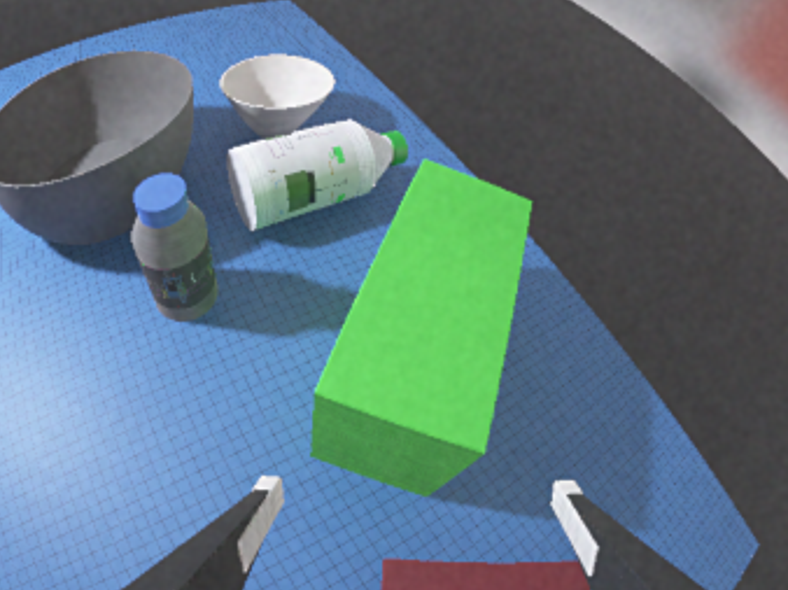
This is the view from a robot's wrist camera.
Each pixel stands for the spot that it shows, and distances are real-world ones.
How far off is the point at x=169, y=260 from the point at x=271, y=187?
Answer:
0.095 m
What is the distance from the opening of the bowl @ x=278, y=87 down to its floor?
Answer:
0.051 m
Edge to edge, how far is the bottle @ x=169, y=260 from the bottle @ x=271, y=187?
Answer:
0.041 m
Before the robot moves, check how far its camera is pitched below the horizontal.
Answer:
53°
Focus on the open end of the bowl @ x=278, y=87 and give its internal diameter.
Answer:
0.101 m
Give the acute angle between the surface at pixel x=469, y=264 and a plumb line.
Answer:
90°
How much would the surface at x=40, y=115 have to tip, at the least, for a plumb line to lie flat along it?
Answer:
9°
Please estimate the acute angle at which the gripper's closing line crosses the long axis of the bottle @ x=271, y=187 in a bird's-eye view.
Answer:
36°
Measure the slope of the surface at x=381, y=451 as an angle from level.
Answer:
90°
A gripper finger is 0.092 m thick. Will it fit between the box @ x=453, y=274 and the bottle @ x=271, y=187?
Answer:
no
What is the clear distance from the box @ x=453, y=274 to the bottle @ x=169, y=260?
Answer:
0.102 m
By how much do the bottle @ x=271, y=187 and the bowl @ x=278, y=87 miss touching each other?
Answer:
0.028 m
